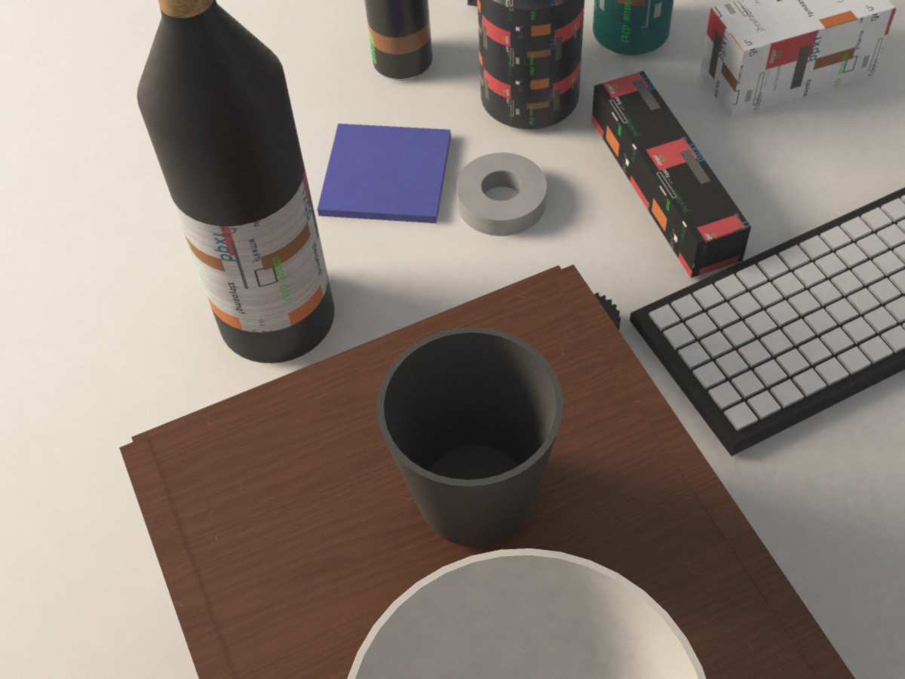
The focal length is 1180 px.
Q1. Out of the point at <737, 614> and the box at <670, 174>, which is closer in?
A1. The point at <737, 614>

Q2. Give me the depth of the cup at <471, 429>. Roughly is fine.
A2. 569 mm

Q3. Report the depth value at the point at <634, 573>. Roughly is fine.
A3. 541 mm

